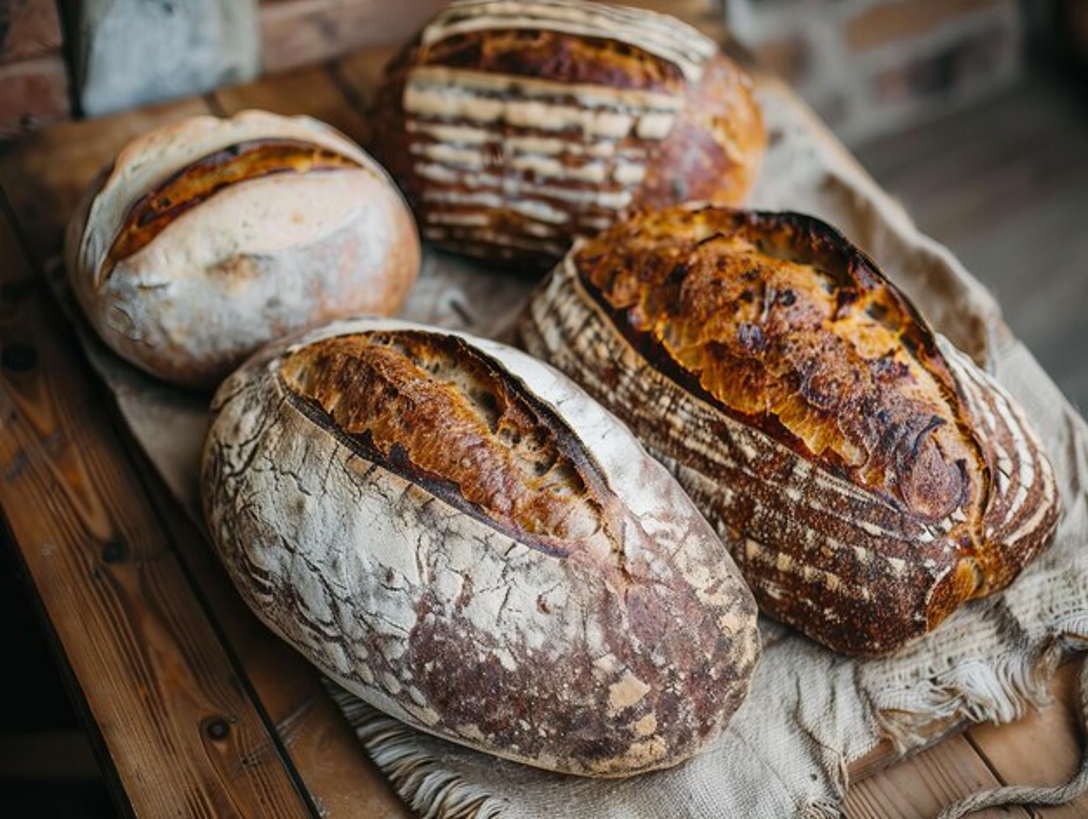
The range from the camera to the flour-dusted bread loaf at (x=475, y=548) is 30.2 inches.
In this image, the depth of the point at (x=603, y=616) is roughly 30.1 inches.
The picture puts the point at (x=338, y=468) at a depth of 31.1 inches.
